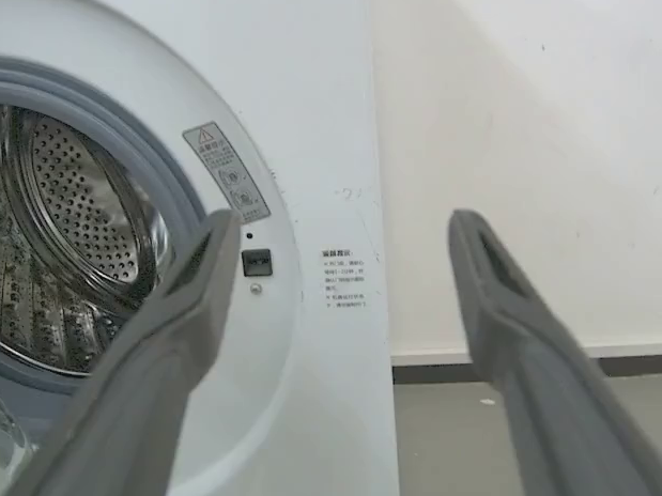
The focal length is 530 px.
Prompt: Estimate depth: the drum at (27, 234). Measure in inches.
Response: 29.2 in

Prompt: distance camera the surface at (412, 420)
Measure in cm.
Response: 93.2 cm

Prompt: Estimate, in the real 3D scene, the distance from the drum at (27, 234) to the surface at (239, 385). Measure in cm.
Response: 47.4 cm

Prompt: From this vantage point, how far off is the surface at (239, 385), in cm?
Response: 45.4 cm

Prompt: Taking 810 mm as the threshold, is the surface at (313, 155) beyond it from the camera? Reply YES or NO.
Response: NO

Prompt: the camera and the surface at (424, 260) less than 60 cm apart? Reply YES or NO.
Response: NO

